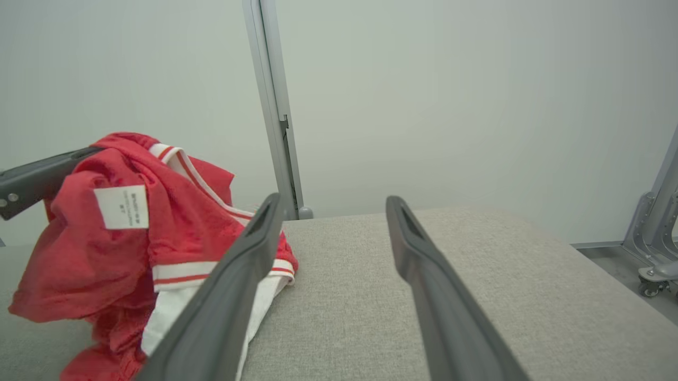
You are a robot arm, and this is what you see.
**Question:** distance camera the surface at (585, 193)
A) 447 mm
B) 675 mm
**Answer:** B

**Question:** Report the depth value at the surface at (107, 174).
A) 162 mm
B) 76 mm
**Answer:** A

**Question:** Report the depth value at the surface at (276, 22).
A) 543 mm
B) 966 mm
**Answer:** A

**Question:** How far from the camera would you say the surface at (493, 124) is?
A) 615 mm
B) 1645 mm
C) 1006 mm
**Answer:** A

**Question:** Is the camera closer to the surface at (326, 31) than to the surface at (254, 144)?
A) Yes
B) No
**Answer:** A

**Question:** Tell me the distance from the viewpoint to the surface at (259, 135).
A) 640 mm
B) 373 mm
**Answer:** A

